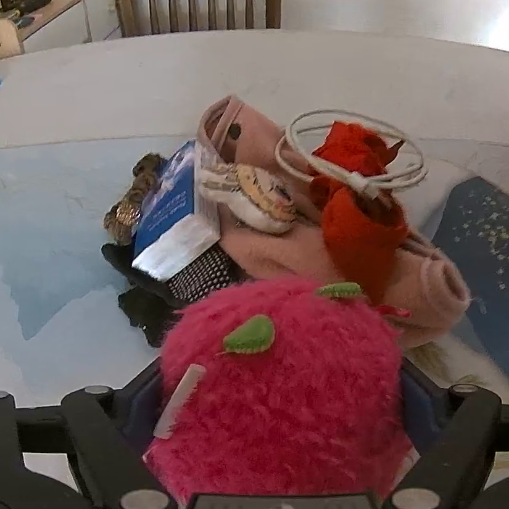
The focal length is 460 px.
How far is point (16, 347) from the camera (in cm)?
23.9
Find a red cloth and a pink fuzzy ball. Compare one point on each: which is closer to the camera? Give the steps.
Red cloth: pixel (366, 232), depth ≈ 19.0 cm
Pink fuzzy ball: pixel (304, 416), depth ≈ 11.2 cm
Comparison: 11.2 < 19.0
Closer: pink fuzzy ball
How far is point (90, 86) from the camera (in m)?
0.496
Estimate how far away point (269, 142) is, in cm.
30.0
